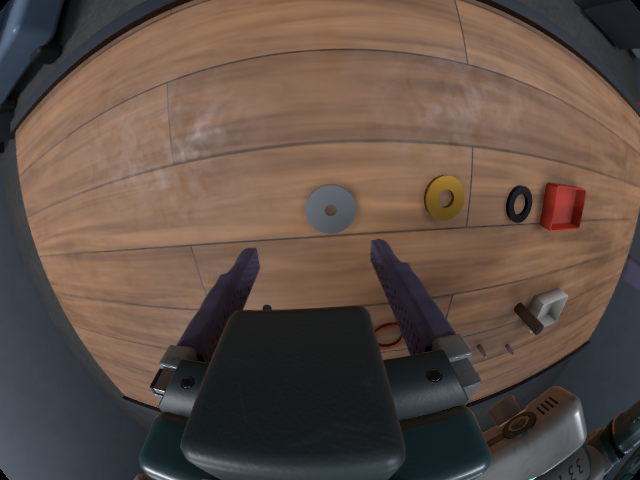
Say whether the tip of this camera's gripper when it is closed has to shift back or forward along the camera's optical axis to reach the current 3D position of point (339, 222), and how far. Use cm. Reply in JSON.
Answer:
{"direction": "forward", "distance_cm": 15.3}

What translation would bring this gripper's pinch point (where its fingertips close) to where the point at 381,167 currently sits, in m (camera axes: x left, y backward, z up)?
(-0.086, -0.132, 0.107)

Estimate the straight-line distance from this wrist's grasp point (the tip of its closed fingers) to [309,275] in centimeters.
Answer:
19.8

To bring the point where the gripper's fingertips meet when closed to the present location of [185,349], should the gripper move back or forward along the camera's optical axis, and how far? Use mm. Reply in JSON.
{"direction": "back", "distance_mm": 97}

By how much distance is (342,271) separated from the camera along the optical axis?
35.9cm

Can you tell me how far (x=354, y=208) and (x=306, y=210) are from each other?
6.4cm

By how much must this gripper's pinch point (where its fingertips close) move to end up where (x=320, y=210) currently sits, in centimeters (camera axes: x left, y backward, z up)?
(-0.5, -14.6, 5.0)

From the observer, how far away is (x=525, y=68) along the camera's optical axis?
0.720 feet

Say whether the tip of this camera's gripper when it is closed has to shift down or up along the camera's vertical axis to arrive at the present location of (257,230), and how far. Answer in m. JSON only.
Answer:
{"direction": "up", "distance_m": 0.024}

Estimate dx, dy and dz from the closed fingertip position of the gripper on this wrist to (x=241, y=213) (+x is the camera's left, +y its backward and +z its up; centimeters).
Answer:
(10.7, -15.4, 4.8)

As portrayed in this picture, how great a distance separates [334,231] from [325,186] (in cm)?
6.4

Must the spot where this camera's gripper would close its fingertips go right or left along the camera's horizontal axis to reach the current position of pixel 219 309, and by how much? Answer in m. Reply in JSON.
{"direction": "left", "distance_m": 0.042}

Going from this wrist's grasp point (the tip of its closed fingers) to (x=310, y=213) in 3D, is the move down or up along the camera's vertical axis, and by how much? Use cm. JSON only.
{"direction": "up", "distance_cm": 4.6}

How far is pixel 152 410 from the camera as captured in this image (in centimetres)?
58.8

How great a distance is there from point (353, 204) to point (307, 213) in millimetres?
63

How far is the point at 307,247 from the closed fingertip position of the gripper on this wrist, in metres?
0.18

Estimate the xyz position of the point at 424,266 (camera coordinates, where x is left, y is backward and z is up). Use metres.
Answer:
(-0.170, -0.358, -0.043)

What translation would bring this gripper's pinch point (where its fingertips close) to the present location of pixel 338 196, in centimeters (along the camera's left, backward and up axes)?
(-2.8, -13.9, 6.7)

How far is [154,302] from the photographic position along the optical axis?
15.30 inches

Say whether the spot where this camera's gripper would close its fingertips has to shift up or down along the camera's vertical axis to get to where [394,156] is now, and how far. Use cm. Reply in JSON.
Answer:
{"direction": "up", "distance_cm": 12.2}
